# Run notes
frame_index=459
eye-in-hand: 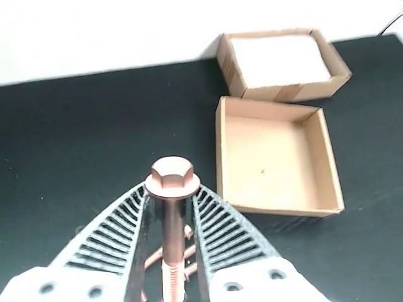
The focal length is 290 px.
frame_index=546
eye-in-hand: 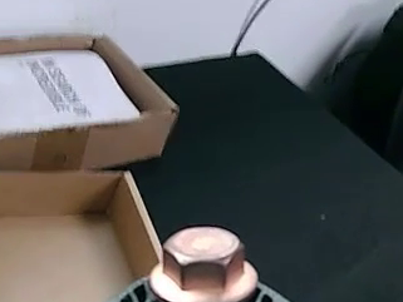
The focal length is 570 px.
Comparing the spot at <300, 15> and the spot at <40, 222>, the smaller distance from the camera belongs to the spot at <40, 222>.
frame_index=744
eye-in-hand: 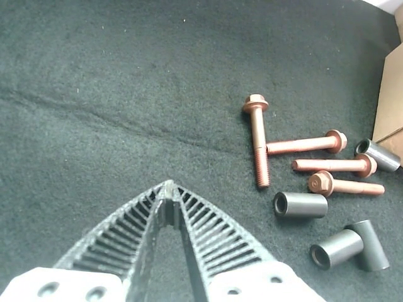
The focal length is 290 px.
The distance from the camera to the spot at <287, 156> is 237 mm.
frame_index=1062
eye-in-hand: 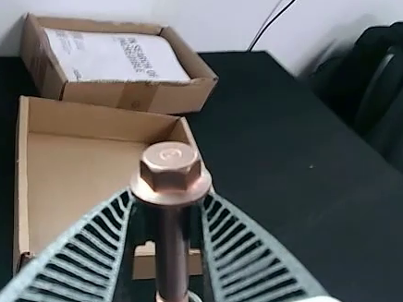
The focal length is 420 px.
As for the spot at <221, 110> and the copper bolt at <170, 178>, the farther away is the spot at <221, 110>.
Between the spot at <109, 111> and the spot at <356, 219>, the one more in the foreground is the spot at <109, 111>.
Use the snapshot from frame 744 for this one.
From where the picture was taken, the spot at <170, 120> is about 213 mm away.
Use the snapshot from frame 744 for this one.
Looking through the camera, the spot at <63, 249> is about 161 mm away.
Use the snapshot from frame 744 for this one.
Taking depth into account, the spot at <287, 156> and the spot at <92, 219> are 156 mm apart.
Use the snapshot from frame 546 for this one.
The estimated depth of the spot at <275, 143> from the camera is 612 mm.
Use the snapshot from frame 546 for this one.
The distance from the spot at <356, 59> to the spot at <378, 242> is 431 mm.
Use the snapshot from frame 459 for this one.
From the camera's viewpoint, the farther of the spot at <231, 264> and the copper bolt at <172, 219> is the copper bolt at <172, 219>.
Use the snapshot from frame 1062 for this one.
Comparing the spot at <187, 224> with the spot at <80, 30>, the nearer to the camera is the spot at <187, 224>.
